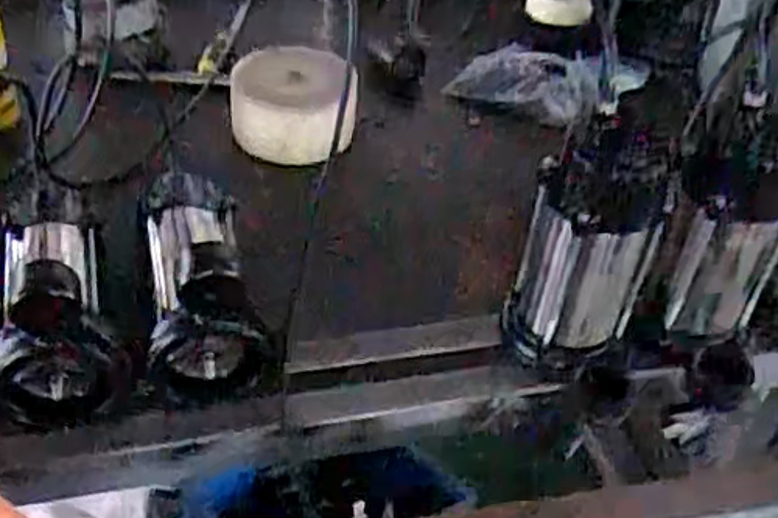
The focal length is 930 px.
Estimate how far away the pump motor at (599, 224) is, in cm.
85.9
